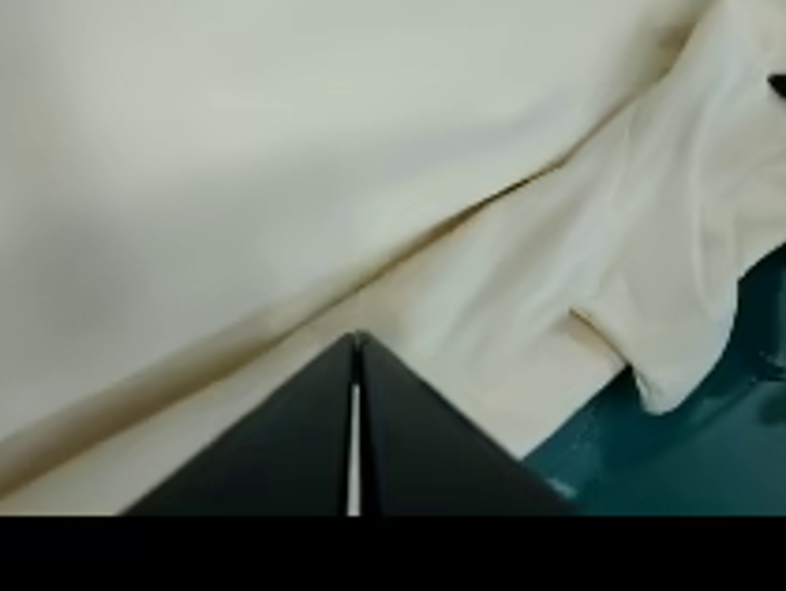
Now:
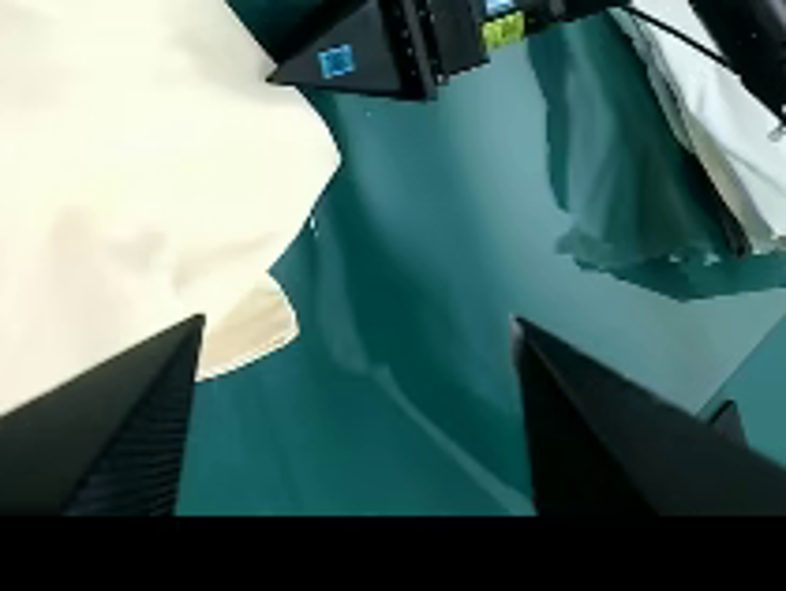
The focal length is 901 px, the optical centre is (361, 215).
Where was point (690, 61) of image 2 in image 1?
out of view
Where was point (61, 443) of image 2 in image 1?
on the gripper
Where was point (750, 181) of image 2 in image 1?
out of view
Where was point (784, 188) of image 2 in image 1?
out of view
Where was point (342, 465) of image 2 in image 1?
out of view
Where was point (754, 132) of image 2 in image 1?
out of view
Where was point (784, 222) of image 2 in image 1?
out of view
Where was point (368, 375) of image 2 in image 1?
out of view
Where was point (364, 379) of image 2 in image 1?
out of view
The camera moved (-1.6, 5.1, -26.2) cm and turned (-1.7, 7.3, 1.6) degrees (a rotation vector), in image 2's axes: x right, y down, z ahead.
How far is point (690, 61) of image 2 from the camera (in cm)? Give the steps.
Match in image 1: out of view, so can't triangulate
Estimated depth ≈ 86.1 cm
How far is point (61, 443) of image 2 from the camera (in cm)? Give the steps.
Match in image 1: it moves with the camera, so can't triangulate
Estimated depth ≈ 8.2 cm
